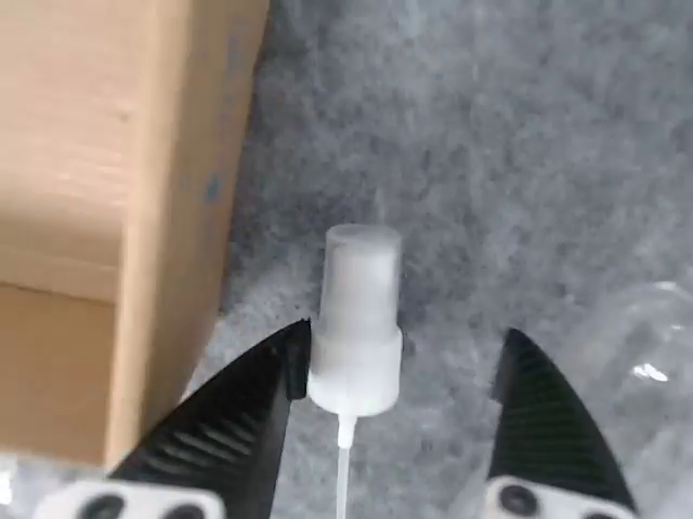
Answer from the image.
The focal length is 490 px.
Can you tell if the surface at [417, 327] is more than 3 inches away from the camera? Yes
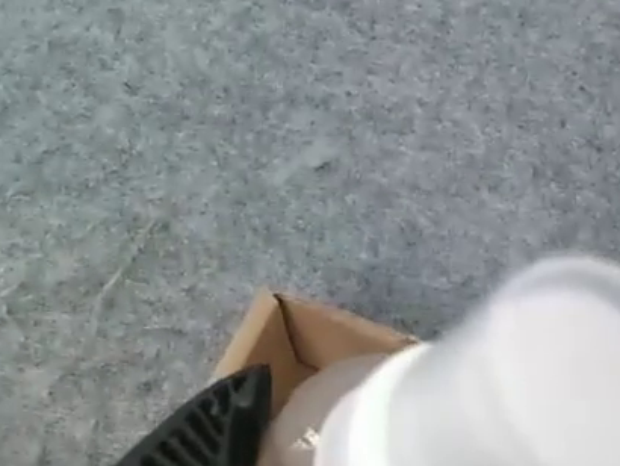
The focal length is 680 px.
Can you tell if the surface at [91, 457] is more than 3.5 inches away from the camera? Yes
